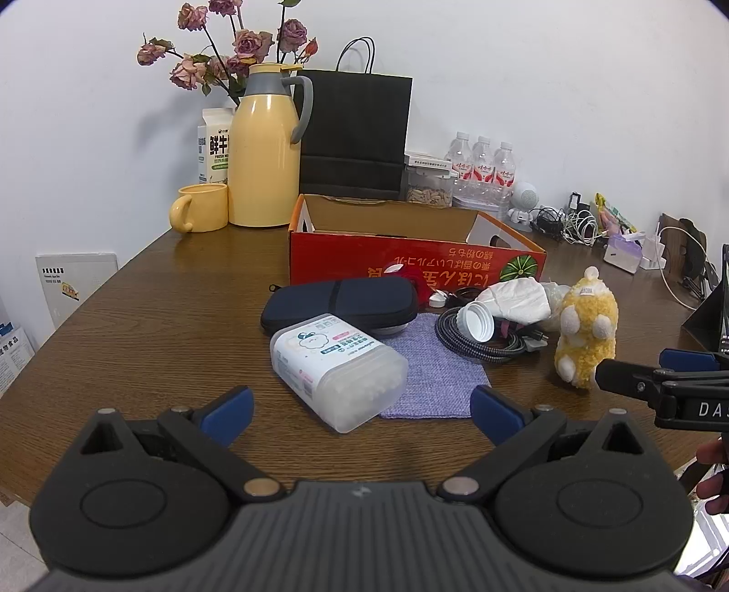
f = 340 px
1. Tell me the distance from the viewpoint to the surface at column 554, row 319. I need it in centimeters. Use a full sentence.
In this image, the depth of the surface at column 554, row 319 is roughly 30.9 cm.
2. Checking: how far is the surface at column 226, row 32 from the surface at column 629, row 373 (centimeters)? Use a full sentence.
Measured in 3D, the distance from the surface at column 226, row 32 to the surface at column 629, row 373 is 99.3 cm.
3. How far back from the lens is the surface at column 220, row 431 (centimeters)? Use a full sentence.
Measured from the camera, the surface at column 220, row 431 is 10.7 cm away.
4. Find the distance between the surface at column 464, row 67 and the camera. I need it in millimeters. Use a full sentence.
From where the picture was taken, the surface at column 464, row 67 is about 696 mm away.
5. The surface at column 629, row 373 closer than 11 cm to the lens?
no
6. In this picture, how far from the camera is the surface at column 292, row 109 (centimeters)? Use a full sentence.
The camera is separated from the surface at column 292, row 109 by 54.2 cm.
